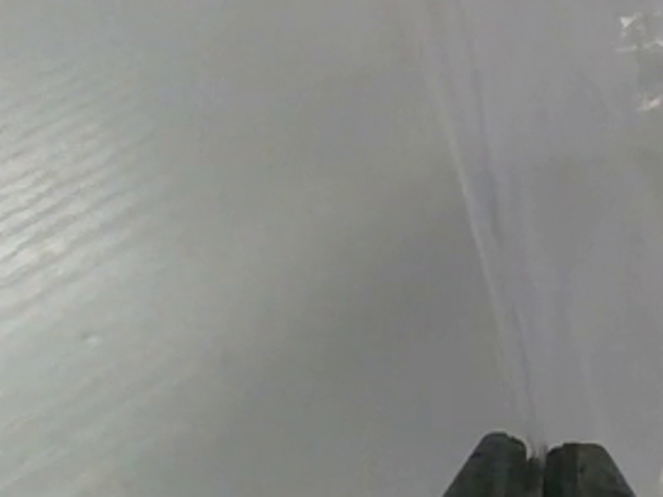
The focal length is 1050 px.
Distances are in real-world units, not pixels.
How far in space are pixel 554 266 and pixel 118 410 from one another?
0.089 m

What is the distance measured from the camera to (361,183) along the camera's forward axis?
0.210 meters

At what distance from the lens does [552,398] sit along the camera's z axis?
214 millimetres

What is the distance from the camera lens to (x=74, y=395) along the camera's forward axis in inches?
8.05

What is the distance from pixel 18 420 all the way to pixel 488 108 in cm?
10.5

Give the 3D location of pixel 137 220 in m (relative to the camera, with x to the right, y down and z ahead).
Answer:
(-0.034, -0.005, 0.205)

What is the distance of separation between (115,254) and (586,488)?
4.44 inches

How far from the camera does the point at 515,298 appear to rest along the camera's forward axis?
0.698ft

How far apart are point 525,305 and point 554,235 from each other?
16mm

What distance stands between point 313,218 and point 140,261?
3.2 cm

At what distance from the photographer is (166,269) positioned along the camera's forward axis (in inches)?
8.10

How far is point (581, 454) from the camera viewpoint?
0.437ft

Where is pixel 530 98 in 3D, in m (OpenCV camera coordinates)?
(0.040, -0.030, 0.211)

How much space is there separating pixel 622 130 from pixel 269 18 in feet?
0.239

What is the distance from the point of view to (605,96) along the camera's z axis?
21.3 centimetres

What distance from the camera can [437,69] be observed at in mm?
210

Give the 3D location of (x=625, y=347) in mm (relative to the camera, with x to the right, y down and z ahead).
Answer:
(62, 21, 216)

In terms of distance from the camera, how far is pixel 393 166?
0.690 feet
